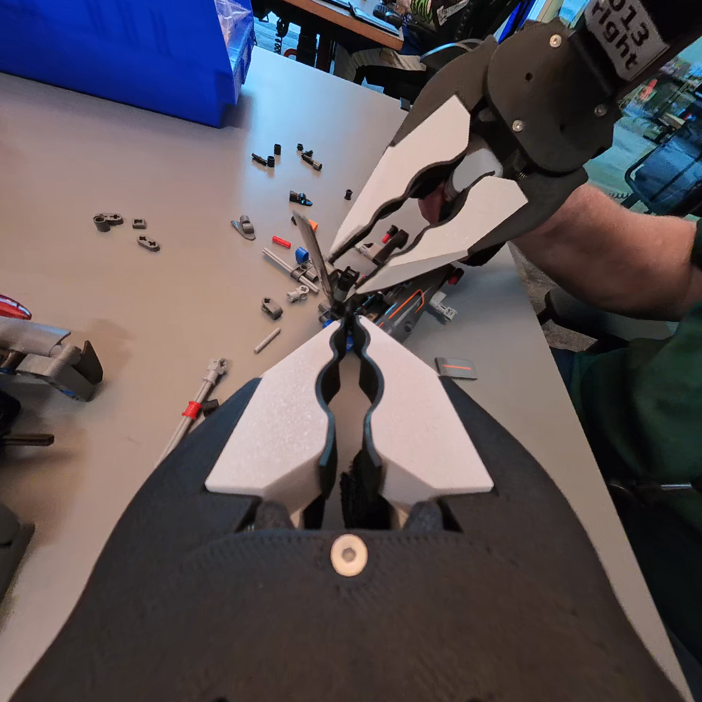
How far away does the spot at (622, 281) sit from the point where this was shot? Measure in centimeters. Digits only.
29
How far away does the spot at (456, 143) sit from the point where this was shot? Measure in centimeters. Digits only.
15
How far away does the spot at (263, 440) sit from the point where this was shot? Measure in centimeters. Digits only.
7
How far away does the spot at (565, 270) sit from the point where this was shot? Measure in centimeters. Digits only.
29
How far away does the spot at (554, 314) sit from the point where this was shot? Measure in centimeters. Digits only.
41
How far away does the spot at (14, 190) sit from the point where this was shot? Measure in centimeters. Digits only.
20
